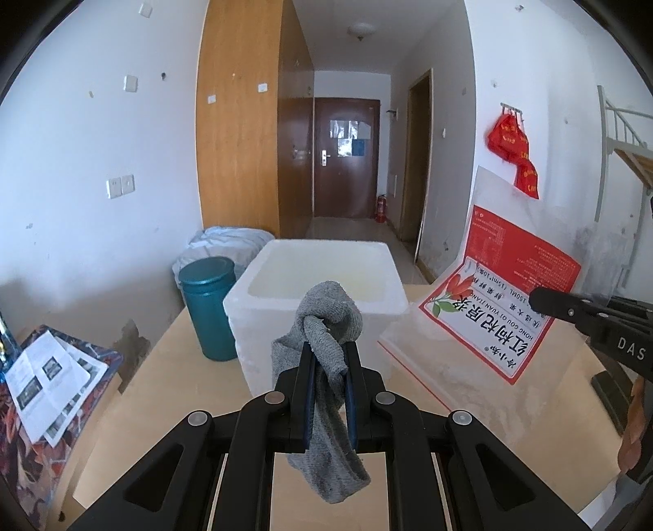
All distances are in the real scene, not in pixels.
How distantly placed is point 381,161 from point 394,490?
13.656 feet

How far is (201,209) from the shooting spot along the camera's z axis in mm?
1584

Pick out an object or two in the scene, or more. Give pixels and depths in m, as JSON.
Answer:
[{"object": "teal canister", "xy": [207, 302], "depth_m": 0.312}, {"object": "wooden table", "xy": [195, 376], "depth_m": 0.326}, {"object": "grey knitted cloth", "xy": [326, 327], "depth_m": 0.115}, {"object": "white foam box", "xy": [272, 323], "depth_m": 0.220}, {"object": "bag", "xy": [502, 319], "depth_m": 0.151}]

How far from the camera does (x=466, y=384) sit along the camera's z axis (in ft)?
0.482

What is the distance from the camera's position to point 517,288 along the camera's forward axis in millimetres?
149

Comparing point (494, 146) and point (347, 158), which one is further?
point (347, 158)

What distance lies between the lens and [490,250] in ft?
0.539

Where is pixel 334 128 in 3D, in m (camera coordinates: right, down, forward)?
(0.103, -2.413, 3.377)

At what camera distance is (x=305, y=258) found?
14.10 inches

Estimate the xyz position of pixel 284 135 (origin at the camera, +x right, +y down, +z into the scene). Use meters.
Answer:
(-0.309, -1.063, 1.560)

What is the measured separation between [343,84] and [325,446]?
169.64 inches

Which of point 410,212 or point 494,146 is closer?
point 494,146

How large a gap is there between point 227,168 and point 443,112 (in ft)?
5.702

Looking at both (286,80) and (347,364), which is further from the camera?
(286,80)

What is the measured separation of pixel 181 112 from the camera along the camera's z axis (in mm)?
1087

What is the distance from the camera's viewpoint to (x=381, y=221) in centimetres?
381.8

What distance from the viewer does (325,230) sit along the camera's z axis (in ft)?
11.167

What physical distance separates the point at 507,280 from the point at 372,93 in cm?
419.0
